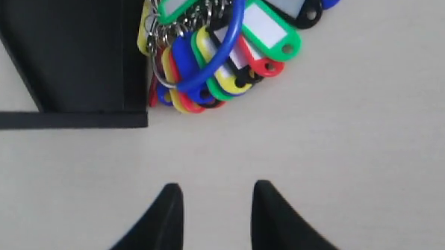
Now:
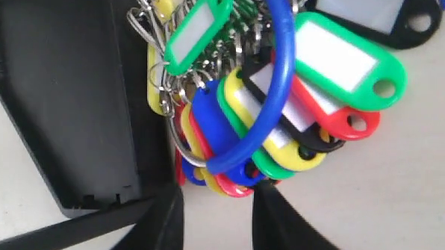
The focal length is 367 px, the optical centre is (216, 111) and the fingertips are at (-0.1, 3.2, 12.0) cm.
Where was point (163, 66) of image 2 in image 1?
[155, 17]
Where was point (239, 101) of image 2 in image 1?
[204, 45]
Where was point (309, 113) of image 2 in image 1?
[245, 58]
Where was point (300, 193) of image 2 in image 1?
[233, 112]
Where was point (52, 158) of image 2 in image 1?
[37, 78]
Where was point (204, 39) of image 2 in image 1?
[188, 4]
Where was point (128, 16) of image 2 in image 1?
out of view
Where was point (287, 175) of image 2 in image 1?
[227, 98]
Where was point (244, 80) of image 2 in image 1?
[210, 33]
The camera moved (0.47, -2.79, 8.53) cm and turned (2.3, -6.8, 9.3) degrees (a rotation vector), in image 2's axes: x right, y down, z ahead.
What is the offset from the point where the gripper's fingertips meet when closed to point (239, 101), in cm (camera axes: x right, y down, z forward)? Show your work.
Same point in image 1: (204, 45)
Lens distortion: small
With the camera's turn undone = (204, 45) rotated by (-2.3, 6.8, -9.3) degrees = (238, 59)
Parallax in y = 59 - 101 = -42 px
Pixels from centre = 59 - 111 = -52 px
Depth = (focal length * move down - pixels from centre * move ahead) / parallax = (367 * (-2.79) - (-52) * 8.53) / (-42) = (-1023.93 - (-443.56)) / (-42) = -580.37 / (-42) = 13.8 cm
Right of the camera = (x - centre x) * depth / focal length = (239 - 216) * 13.8 / 367 = 0.9 cm
Down from the camera = (y - centre y) * depth / focal length = (101 - 111) * 13.8 / 367 = -0.4 cm
Offset = (right, down, depth) - fingertips = (0.9, -0.4, 13.8) - (-0.1, 3.2, 12.0) = (1.0, -3.6, 1.8) cm
Between the fingers? no
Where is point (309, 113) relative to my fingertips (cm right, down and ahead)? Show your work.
Same point in image 1: (245, 58)
Lens distortion: small
With the camera's turn undone = (245, 58) rotated by (-2.3, 6.8, -9.3) degrees = (281, 65)
Parallax in y = 65 - 113 = -48 px
Pixels from centre = 65 - 111 = -46 px
Depth = (focal length * move down - pixels from centre * move ahead) / parallax = (367 * (-2.79) - (-46) * 8.53) / (-48) = (-1023.93 - (-392.38)) / (-48) = -631.55 / (-48) = 13.2 cm
Right of the camera = (x - centre x) * depth / focal length = (309 - 216) * 13.2 / 367 = 3.3 cm
Down from the camera = (y - centre y) * depth / focal length = (113 - 111) * 13.2 / 367 = 0.1 cm
Offset = (right, down, depth) - fingertips = (3.3, 0.1, 13.2) - (-0.1, 3.2, 12.0) = (3.4, -3.1, 1.2) cm
Between the fingers? no
